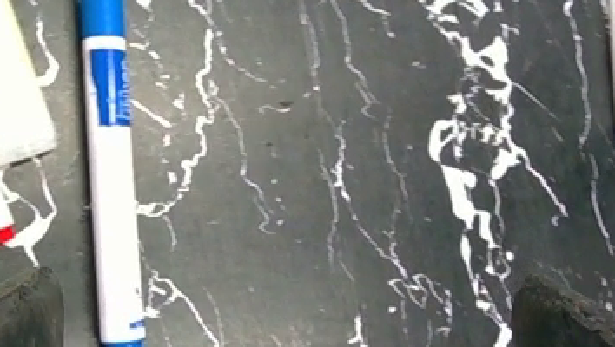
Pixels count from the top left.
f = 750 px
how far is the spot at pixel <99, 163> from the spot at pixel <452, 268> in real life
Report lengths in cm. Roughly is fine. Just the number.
17
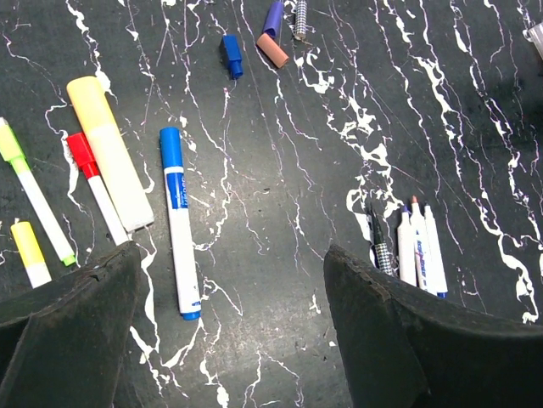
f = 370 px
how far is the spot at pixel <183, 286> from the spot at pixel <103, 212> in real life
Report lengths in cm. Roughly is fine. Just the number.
8
